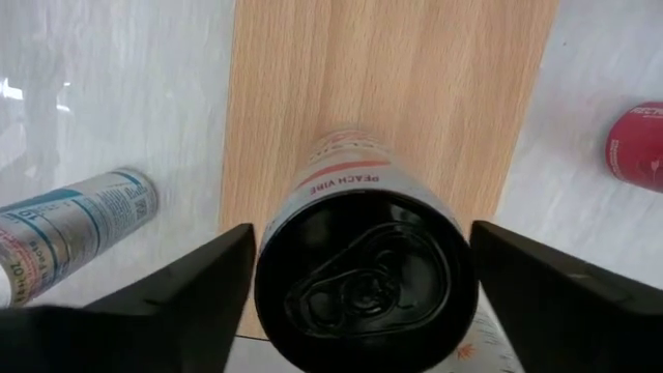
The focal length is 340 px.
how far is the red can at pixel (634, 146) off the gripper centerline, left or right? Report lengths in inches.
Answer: 8.0 in to the right
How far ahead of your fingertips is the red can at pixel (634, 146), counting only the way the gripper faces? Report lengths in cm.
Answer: about 13.6 cm
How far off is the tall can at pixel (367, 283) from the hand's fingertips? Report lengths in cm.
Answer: about 2.8 cm
